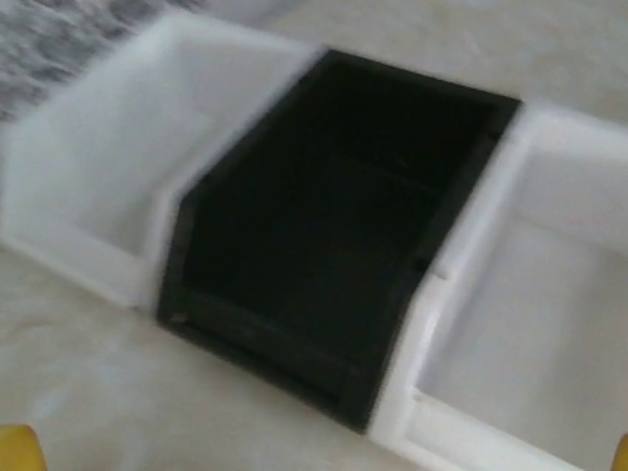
If this photo were flipped horizontally, which side would the white bin located at column 591, row 306 be on, left or right? Format: JSON
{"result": "left"}
For the quickest grab of the white bin located at column 591, row 306, should the gripper parked at the right or left edge of the picture be used? Format: JSON
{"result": "right"}
